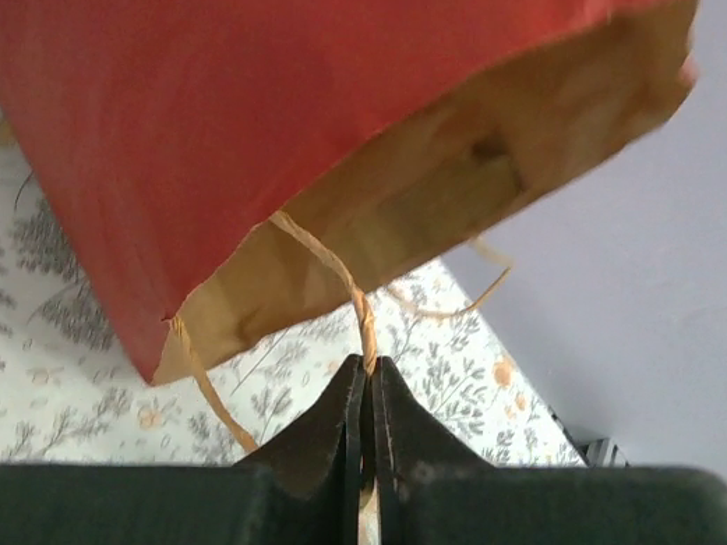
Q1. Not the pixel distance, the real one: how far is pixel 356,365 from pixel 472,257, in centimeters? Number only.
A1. 51.8

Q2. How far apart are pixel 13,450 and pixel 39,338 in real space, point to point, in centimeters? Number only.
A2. 6.5

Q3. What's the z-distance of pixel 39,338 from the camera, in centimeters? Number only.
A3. 32.4

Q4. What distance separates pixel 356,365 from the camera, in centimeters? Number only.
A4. 13.0

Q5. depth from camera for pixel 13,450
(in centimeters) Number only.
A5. 29.3

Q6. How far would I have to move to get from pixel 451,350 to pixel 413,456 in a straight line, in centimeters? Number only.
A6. 48.6

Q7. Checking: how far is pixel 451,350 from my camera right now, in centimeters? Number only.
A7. 55.3

